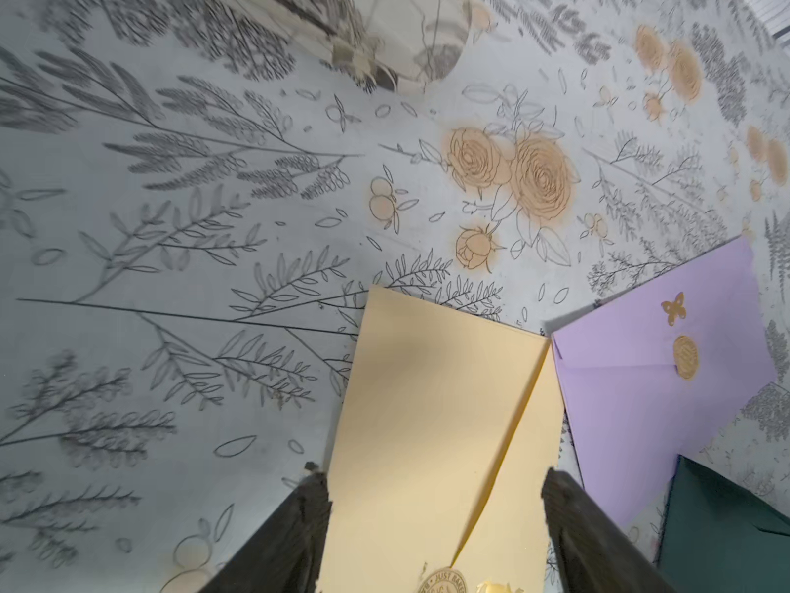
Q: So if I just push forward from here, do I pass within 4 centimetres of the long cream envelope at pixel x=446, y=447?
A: Yes
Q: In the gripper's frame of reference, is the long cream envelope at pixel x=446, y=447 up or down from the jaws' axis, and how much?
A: Down 2.6 centimetres
